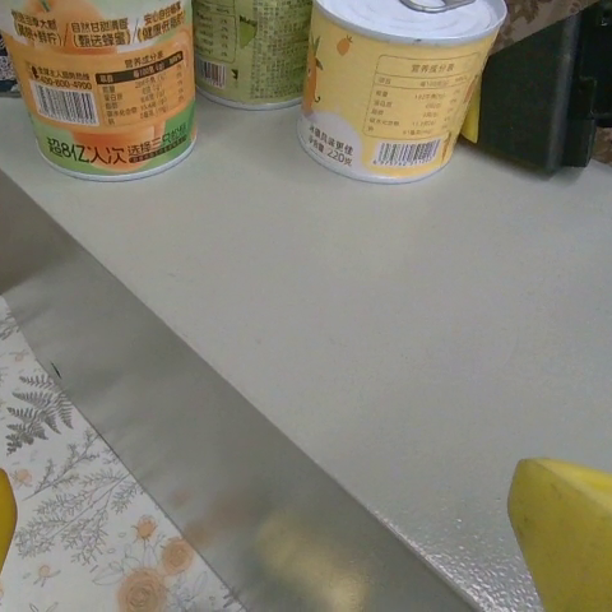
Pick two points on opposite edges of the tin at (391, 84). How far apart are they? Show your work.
True span ≈ 6.7 cm
Opposite edges: (307, 73), (471, 95)
Span in pixels = √((471 − 307)² + (95 − 73)²) = 165 px
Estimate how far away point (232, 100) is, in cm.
25.3
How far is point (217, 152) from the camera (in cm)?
22.9
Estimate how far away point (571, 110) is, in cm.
20.6
